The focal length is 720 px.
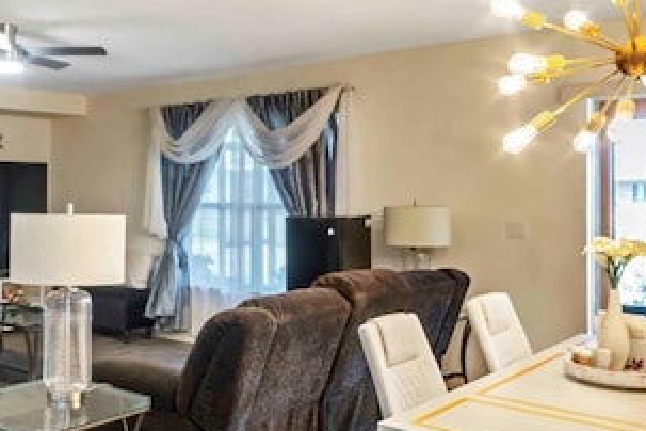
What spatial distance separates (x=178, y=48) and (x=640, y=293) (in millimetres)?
3595

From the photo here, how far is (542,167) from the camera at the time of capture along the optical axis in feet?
16.9

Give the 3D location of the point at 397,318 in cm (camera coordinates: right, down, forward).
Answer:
(26, 38, 280)

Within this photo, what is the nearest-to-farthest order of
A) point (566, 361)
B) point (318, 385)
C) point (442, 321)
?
point (566, 361) → point (318, 385) → point (442, 321)

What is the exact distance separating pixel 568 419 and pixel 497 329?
1063 millimetres

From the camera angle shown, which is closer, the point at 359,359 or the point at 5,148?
the point at 359,359

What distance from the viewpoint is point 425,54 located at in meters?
5.57

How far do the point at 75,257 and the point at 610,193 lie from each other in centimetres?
394

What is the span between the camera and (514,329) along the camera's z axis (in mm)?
3543

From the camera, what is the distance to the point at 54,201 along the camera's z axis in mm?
7807

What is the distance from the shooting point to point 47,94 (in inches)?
278

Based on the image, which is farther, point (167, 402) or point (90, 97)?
point (90, 97)

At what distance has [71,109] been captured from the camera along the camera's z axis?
7.31 metres

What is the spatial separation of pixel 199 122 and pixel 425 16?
2.59 m

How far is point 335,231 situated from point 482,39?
1.69 m

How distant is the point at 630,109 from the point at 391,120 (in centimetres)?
294

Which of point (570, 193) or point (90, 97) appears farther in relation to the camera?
point (90, 97)

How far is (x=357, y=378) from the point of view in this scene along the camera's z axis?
381cm

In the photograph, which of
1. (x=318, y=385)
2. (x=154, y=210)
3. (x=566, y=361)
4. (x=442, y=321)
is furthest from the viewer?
(x=154, y=210)

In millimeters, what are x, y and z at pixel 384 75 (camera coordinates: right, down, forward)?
(452, -1086, 5752)

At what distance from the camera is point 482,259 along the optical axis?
17.7 feet

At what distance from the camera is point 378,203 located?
19.1 ft

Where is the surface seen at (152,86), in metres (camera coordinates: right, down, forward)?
(-1.70, -1.29, 6.97)
